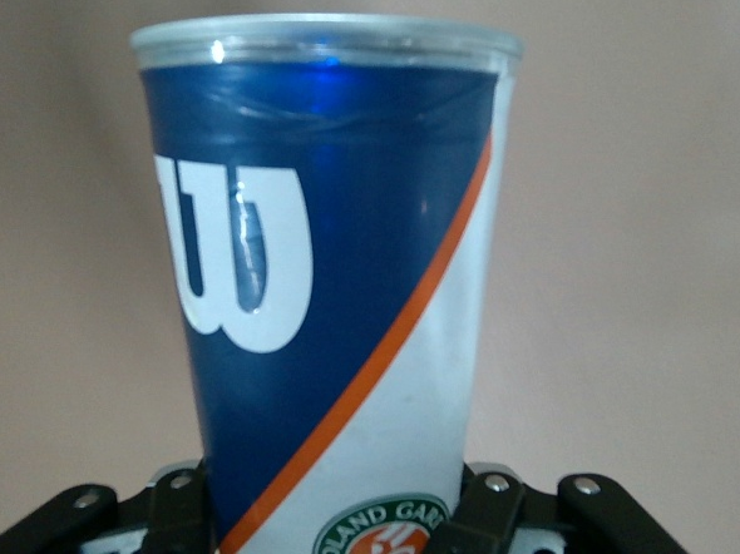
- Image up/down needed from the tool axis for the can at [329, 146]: up
